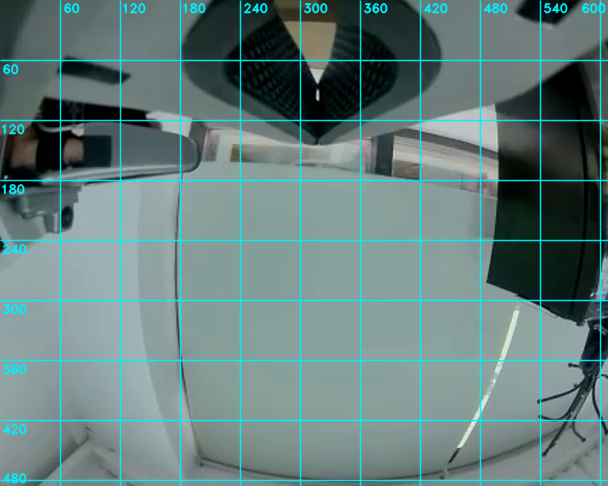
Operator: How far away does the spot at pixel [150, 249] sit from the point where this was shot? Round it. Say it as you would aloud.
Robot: Seventy-nine centimetres
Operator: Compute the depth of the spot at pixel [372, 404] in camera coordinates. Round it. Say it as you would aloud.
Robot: Eighty-nine centimetres
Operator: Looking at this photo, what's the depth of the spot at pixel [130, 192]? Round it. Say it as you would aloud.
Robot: Seventy-one centimetres
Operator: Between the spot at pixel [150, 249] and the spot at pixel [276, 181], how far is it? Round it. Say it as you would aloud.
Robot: Sixty centimetres
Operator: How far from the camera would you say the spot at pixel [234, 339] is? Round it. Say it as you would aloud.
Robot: Ninety-three centimetres
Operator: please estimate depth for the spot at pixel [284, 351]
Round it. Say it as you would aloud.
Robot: Ninety-one centimetres
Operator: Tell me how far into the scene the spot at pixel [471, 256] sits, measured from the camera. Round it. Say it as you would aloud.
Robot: Eighty-one centimetres
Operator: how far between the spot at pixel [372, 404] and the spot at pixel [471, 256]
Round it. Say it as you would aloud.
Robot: Eighty-eight centimetres
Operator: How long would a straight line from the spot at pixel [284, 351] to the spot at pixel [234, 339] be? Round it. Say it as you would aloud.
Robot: Twenty-four centimetres
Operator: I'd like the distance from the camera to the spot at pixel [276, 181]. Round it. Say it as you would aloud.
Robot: Eighty-six centimetres
